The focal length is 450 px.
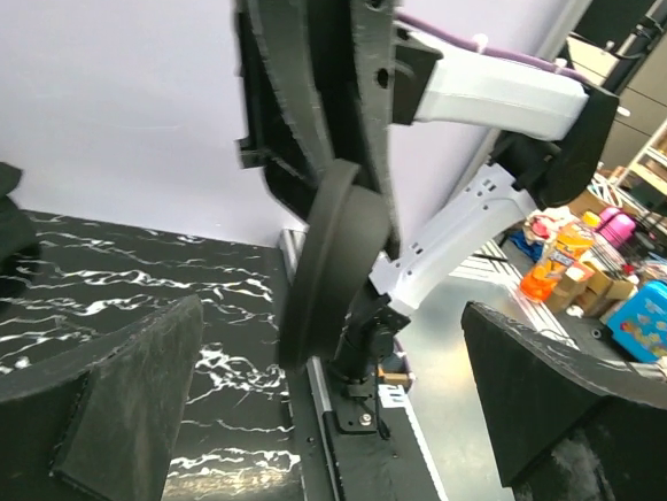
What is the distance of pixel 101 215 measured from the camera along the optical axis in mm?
686

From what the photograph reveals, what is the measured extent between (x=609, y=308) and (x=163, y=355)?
3.19 meters

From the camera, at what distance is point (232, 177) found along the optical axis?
75.1 cm

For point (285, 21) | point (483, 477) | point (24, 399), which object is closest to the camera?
point (24, 399)

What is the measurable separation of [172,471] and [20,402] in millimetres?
432

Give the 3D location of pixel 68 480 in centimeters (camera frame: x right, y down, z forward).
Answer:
(-4.5, 3.9, 7.5)

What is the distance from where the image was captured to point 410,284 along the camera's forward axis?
0.51m

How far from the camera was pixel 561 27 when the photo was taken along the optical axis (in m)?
0.69

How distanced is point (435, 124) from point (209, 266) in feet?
1.49

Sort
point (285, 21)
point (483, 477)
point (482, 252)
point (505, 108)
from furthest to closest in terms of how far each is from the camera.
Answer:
point (482, 252) → point (483, 477) → point (505, 108) → point (285, 21)

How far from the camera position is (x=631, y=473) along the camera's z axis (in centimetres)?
6.5

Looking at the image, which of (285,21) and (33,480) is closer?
(33,480)

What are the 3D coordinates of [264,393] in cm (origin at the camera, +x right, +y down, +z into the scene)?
(-8.3, 17.3, 54.3)

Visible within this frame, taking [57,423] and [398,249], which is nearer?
[57,423]

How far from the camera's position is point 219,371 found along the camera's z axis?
545mm

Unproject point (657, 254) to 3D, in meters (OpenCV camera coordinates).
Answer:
(2.270, 0.028, 3.065)

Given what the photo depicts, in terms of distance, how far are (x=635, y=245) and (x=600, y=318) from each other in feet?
2.42

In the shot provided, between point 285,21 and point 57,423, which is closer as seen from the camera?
point 57,423

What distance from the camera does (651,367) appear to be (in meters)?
0.89

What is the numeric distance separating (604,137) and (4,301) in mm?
667

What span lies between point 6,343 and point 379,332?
0.40m

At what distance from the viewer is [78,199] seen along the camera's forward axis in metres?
0.70

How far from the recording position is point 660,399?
6.9cm
